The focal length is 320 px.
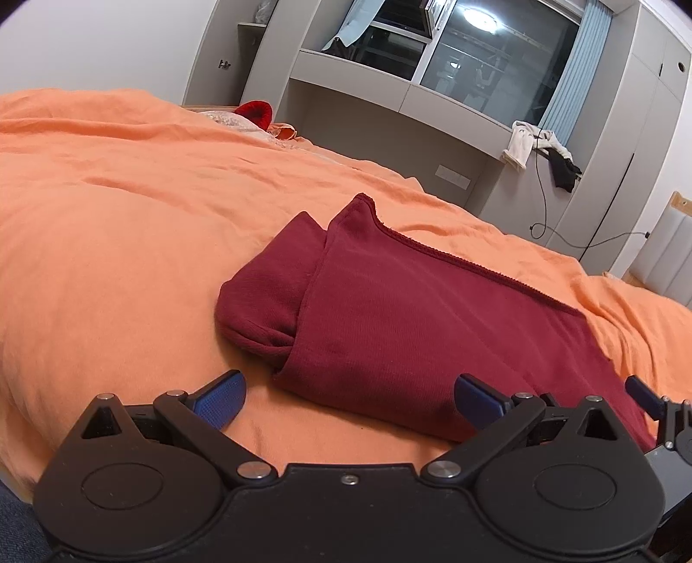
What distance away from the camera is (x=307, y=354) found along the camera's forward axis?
157mm

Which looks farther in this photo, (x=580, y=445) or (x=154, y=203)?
(x=154, y=203)

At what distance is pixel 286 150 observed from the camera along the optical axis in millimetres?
572

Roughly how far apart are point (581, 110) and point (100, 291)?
262.6cm

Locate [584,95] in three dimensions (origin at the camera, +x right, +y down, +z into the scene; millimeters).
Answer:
(1642, -1449, 1526)

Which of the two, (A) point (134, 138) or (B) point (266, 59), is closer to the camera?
(A) point (134, 138)

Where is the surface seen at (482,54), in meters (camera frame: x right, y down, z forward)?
(1.023, -1.936, 1.886)

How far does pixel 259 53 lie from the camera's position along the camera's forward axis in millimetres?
1512

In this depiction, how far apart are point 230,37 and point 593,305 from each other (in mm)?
2316

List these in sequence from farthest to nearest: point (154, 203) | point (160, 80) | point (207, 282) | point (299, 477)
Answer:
1. point (160, 80)
2. point (154, 203)
3. point (207, 282)
4. point (299, 477)

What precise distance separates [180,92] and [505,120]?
235.4 centimetres

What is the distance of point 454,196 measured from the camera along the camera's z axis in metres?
2.202

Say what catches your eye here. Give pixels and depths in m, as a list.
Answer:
- orange bed cover [107, 224]: 0.172 m
- dark red garment [402, 312]: 0.203 m

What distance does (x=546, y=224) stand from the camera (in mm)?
1671

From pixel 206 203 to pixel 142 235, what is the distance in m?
0.115

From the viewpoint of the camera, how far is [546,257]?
0.670 metres

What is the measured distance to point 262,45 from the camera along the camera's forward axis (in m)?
1.484

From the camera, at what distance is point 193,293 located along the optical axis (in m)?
0.166
